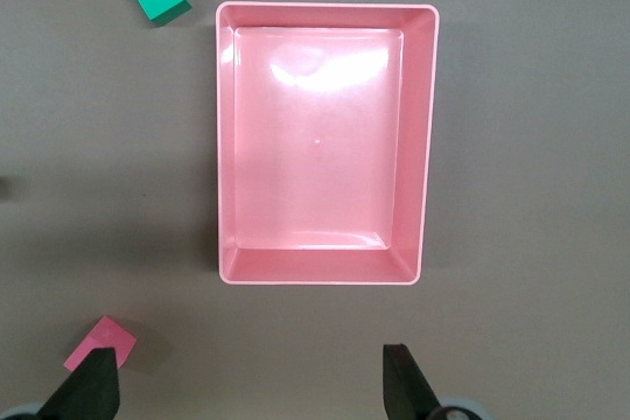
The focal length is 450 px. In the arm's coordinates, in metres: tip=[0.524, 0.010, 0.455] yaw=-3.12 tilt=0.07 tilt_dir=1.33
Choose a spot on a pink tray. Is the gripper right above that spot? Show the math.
Pink tray: at (418, 138)
Where the gripper would land: (275, 169)
Error right in the picture ≈ 0.173 m
Error up in the picture ≈ 0.046 m
Picture right, in the arm's axes = (cos(yaw), sin(yaw)) = (cos(-3.12), sin(-3.12)) = (-1.000, -0.022)
Picture up, in the arm's axes = (-sin(yaw), cos(yaw)) = (0.022, -1.000)
Move = error right · picture right + error up · picture up = 0.173 · (-1.000, -0.022) + 0.046 · (0.022, -1.000) = (-0.172, -0.050) m
Target = tip + move = (0.524, 0.010) + (-0.172, -0.050) = (0.352, -0.040) m
Distance to move = √((-0.172)² + (-0.050)²) = 0.179 m
Lined up (within 0.02 m)? 0.179 ≥ 0.02, so no
